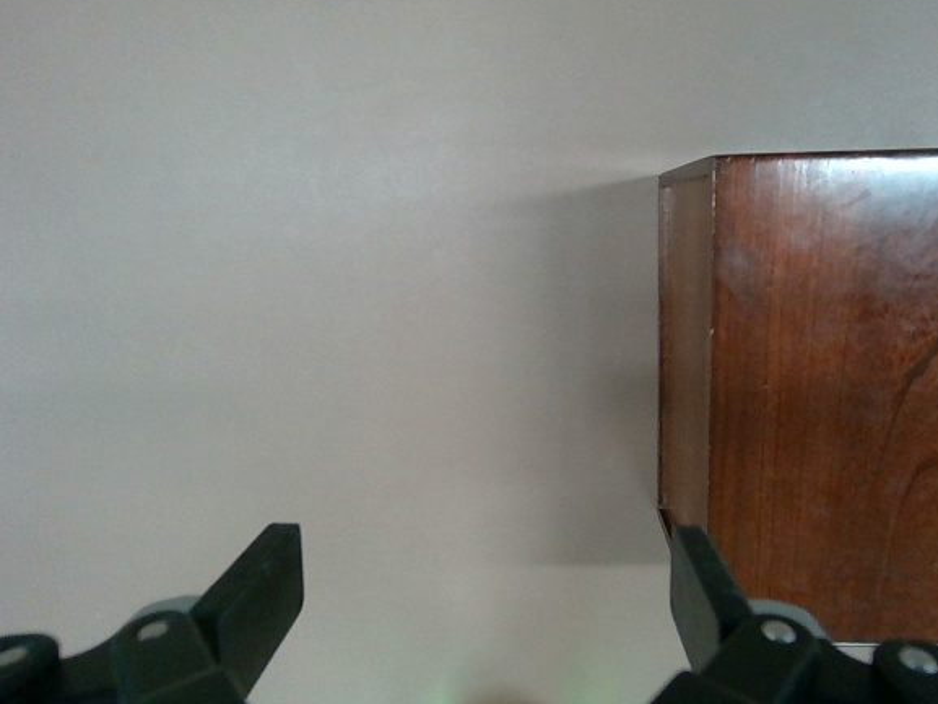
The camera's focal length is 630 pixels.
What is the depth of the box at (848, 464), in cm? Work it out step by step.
True size ≈ 33.7 cm
Edges: (848, 153), (848, 638)
Size in the image = 638 - 153 = 485 px
Depth = focal length · true size / size in the image = 630 · 33.7 / 485 = 43.8 cm
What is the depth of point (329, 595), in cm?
69.5
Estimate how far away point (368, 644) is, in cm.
70.2
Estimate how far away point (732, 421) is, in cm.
42.4
